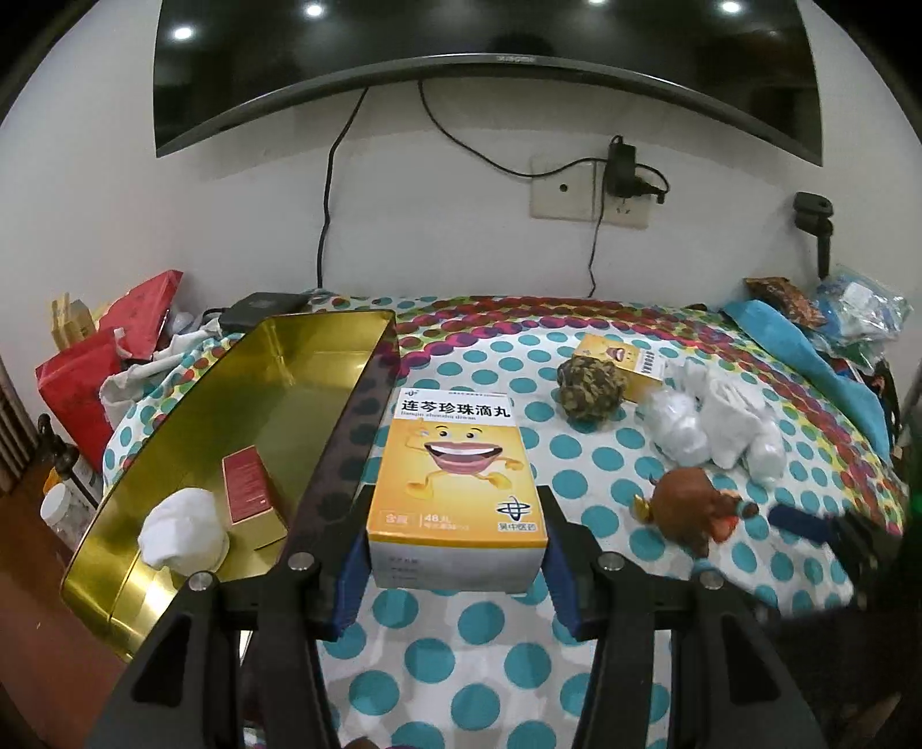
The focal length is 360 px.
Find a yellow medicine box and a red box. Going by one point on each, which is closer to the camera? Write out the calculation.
Yellow medicine box: at (458, 479), depth ≈ 11.3 cm
Red box: at (248, 490), depth ≈ 18.2 cm
Depths: 11.3 < 18.2
Answer: yellow medicine box
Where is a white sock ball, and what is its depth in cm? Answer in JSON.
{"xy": [185, 533], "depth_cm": 14.2}
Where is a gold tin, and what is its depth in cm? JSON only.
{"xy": [242, 415], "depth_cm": 29.4}
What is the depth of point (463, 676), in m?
0.131
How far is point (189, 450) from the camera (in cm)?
23.1
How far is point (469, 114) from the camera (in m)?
0.344
